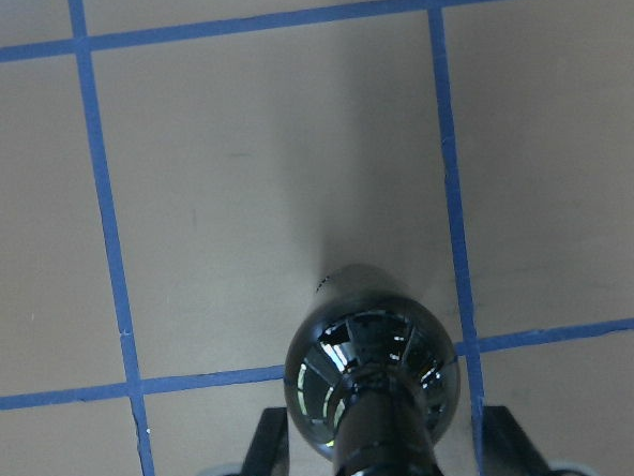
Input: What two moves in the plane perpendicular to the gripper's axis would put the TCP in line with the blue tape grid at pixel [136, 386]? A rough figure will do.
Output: left 16 cm / down 6 cm
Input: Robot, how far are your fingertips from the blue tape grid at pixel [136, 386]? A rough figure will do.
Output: 26 cm
